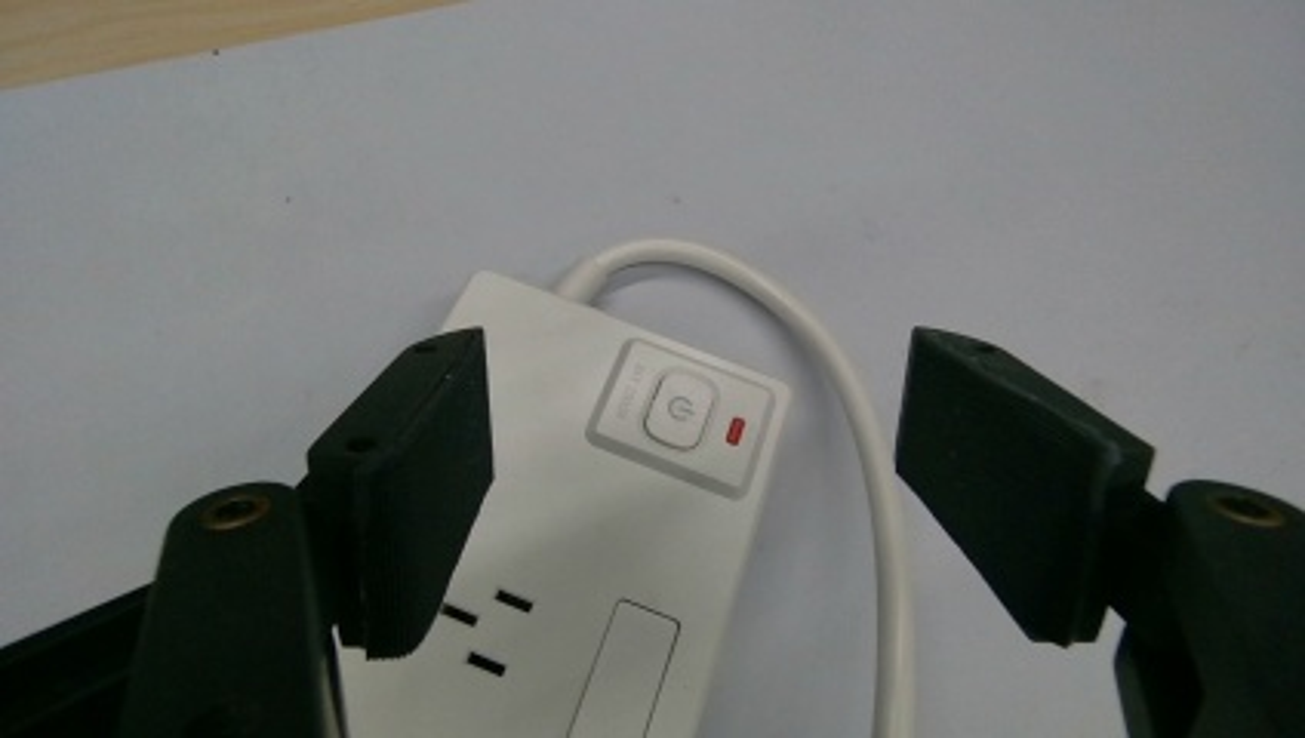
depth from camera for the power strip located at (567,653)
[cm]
Roughly 13.2 cm.

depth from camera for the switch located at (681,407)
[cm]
Roughly 15.5 cm.

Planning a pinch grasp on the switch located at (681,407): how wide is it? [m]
0.013 m

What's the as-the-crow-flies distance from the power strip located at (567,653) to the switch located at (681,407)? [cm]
They're about 5.8 cm apart.

